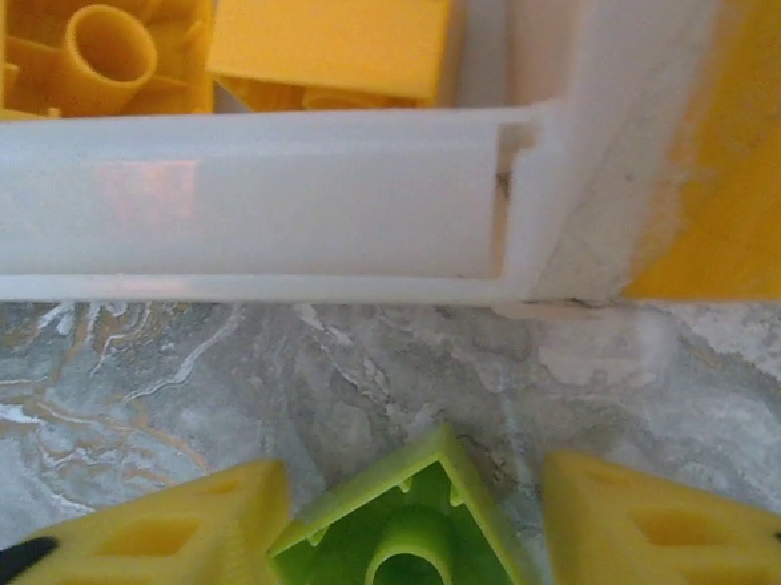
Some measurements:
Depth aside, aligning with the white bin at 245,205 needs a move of 20 millimeters left and 54 millimeters up.
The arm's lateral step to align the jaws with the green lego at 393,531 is 3 millimeters left.
